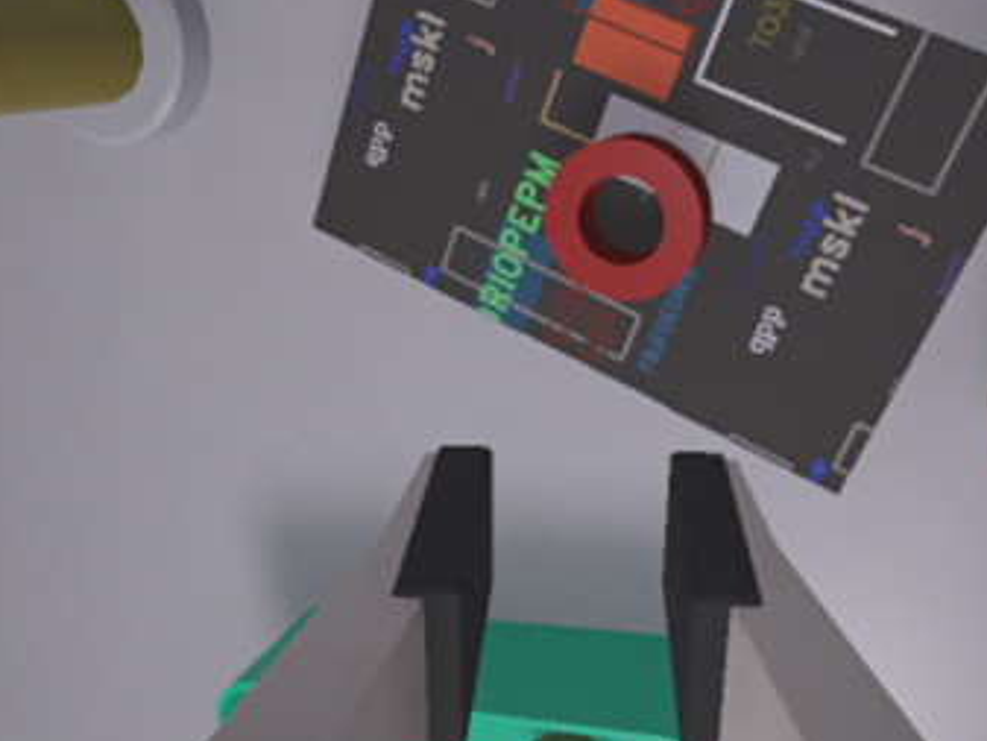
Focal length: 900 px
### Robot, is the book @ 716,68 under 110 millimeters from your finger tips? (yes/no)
No

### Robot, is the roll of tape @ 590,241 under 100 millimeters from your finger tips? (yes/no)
No

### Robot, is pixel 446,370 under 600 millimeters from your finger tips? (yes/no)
Yes

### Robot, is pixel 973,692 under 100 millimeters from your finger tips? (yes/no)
No

